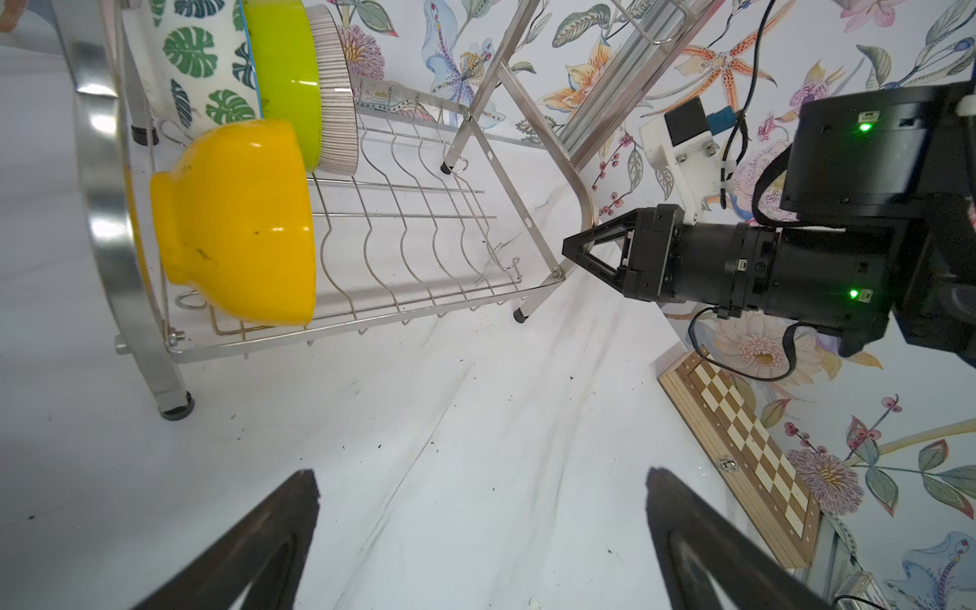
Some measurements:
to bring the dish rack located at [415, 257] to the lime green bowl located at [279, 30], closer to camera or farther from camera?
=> closer
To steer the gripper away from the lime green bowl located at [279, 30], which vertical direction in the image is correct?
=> down
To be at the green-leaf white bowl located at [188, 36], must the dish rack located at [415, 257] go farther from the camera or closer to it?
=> closer
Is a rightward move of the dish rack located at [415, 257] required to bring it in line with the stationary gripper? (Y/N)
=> Y
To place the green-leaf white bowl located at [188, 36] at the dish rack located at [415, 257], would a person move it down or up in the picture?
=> down
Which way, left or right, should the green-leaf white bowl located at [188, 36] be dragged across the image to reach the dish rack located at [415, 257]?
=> right
